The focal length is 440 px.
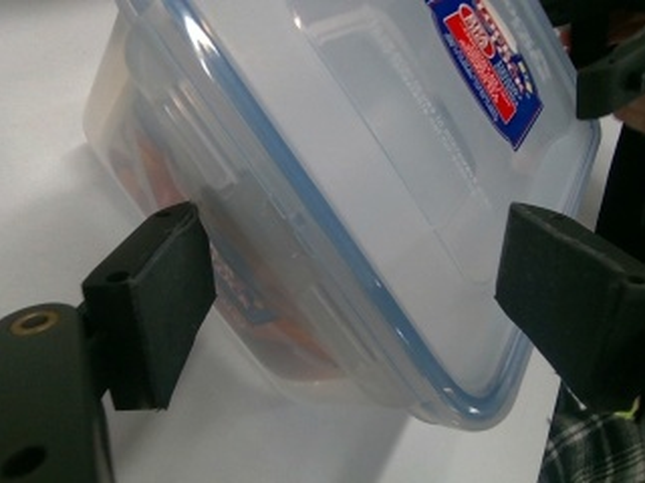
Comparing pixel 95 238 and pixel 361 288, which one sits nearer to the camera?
pixel 361 288

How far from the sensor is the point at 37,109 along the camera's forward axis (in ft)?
0.422

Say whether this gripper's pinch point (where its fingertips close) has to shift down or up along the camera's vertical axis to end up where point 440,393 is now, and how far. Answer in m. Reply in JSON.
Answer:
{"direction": "down", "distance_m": 0.032}

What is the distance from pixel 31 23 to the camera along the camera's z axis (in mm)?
137

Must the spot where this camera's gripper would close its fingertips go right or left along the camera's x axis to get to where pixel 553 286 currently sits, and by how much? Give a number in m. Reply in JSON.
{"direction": "right", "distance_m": 0.035}

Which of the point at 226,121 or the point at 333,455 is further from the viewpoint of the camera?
the point at 333,455

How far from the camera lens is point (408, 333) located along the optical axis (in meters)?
0.092

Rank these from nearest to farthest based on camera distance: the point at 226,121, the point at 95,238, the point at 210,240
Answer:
the point at 226,121, the point at 210,240, the point at 95,238

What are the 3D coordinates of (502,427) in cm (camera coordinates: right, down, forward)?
(7.9, 8.2, 19.0)

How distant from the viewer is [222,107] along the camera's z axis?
2.96 inches

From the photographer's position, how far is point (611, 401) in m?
0.075

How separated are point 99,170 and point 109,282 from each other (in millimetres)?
81

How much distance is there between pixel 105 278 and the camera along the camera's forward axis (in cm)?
6.6

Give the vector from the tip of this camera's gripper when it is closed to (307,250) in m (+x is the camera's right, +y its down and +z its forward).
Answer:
(-0.014, 0.000, -0.029)

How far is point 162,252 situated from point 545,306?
0.075 meters

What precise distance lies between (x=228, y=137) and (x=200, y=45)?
1.6cm

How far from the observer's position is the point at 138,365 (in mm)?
69

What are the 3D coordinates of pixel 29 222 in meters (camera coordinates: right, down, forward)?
(-0.078, -0.005, 0.116)

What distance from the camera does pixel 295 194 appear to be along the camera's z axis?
0.256 feet

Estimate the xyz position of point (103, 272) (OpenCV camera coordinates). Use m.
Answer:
(-0.034, 0.005, 0.068)

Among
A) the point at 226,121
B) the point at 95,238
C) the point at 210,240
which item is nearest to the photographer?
the point at 226,121

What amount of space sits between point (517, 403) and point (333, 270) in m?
0.165

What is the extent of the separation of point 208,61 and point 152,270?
0.118 ft

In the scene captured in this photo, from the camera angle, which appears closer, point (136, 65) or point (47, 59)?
point (136, 65)

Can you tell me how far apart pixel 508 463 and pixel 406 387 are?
0.119 metres

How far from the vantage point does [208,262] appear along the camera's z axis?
97mm

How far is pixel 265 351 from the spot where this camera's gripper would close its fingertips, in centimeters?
4.7
